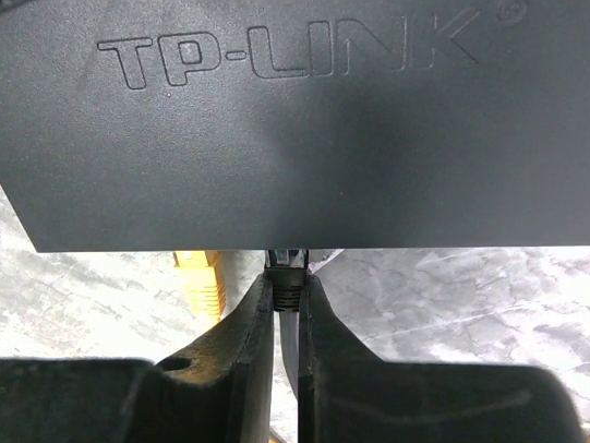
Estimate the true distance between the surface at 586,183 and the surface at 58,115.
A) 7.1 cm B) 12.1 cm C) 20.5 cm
B
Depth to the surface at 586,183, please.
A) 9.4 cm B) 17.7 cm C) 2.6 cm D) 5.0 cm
A
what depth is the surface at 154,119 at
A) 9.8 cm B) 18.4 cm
A
